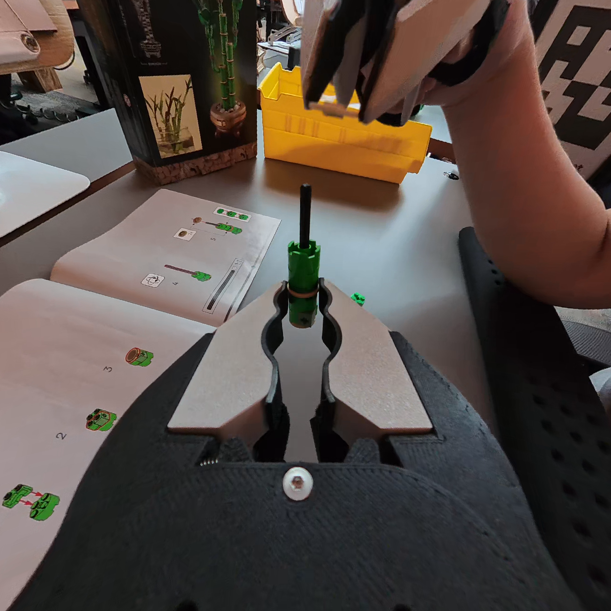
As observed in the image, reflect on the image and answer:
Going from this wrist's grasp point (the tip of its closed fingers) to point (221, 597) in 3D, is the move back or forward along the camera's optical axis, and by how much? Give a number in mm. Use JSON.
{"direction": "back", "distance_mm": 115}

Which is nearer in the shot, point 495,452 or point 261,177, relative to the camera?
point 495,452

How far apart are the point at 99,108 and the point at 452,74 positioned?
292.2 cm

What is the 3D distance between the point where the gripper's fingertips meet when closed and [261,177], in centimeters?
34.9

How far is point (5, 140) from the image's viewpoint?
4.904ft

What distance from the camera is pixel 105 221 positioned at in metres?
0.305

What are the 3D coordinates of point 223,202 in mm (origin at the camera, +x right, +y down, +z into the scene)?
(-117, -147, 367)

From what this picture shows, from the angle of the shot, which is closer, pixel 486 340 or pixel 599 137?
pixel 486 340

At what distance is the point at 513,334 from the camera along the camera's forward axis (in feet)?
0.871

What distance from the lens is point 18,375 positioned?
185 mm

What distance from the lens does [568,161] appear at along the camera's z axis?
211mm

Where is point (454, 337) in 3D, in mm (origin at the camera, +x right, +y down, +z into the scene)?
(162, 35, 279)

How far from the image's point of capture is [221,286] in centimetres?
26.9

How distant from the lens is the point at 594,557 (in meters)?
0.157

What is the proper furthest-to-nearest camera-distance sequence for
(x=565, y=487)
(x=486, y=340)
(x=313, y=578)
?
(x=486, y=340)
(x=565, y=487)
(x=313, y=578)

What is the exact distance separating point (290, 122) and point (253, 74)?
79 millimetres

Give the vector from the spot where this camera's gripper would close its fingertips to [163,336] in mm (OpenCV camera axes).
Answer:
(-119, 40, 62)

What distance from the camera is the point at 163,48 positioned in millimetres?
283

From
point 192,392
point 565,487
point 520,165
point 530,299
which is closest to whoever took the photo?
point 192,392

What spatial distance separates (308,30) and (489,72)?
16.5 cm

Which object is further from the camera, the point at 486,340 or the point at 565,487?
the point at 486,340

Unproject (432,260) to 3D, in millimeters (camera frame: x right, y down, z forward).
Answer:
(179, -63, 361)

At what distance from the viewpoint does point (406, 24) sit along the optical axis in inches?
3.11

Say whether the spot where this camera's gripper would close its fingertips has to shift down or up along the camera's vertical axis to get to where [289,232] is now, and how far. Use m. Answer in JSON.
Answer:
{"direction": "up", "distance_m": 0.084}

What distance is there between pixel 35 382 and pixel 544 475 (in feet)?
1.221

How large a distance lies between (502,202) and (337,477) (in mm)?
278

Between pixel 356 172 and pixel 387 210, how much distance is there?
0.112 m
